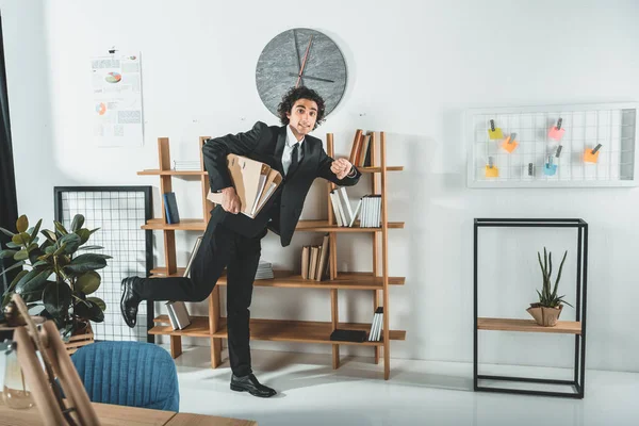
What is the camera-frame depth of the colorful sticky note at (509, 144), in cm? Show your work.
Opposite edges: (510, 133), (510, 153)
Actual size across the line of sight: about 12.5 cm
Apparent size = 153 - 133 = 20 px
Focal length: about 580 px
Depth = focal length * actual size / apparent size = 580 * 12.5 / 20 = 362.5 cm
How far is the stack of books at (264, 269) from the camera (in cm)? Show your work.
Opposite edges: (264, 260), (264, 279)
Actual size across the line of sight: about 13.2 cm
Apparent size = 279 - 260 = 19 px
Depth = focal length * actual size / apparent size = 580 * 13.2 / 19 = 402.9 cm
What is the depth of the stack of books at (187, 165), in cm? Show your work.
Opposite edges: (172, 165), (201, 165)
Actual size across the line of sight: about 21.5 cm
Apparent size = 201 - 172 = 29 px
Depth = focal length * actual size / apparent size = 580 * 21.5 / 29 = 430.0 cm
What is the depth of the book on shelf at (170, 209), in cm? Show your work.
Opposite edges: (169, 192), (173, 224)
Actual size across the line of sight: about 22.6 cm
Apparent size = sqrt((173 - 169)^2 + (224 - 192)^2) = 32 px
Depth = focal length * actual size / apparent size = 580 * 22.6 / 32 = 409.6 cm
